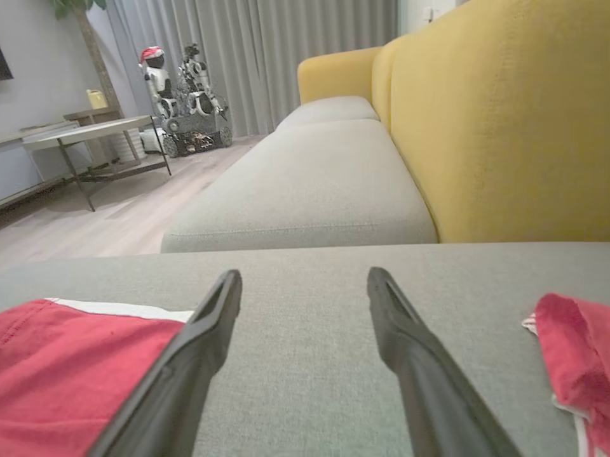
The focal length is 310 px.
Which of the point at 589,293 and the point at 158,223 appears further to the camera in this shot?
the point at 158,223

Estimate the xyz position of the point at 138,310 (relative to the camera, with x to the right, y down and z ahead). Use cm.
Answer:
(-14.6, 7.2, 26.4)

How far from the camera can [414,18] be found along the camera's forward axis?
2309 mm

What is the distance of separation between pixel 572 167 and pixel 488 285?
247 millimetres

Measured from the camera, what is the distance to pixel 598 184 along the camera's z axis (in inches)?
16.41

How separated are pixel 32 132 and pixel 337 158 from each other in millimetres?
2465

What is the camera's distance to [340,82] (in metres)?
2.664

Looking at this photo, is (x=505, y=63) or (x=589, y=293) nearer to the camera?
(x=589, y=293)

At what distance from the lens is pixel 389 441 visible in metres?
0.179

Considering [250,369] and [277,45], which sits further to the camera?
[277,45]

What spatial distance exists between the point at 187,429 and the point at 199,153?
3.477 m

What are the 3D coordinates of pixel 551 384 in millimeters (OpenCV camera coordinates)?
(165, 104, 199)

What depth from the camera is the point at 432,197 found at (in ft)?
2.087

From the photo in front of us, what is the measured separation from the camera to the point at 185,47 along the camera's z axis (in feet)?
10.481

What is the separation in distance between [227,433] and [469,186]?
463mm

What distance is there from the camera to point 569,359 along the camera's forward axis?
19.6cm

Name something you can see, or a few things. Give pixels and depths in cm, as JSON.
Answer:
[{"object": "red garment", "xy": [39, 368], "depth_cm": 20.4}, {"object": "low table", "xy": [90, 129], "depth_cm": 199.7}]

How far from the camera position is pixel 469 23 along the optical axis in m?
0.489
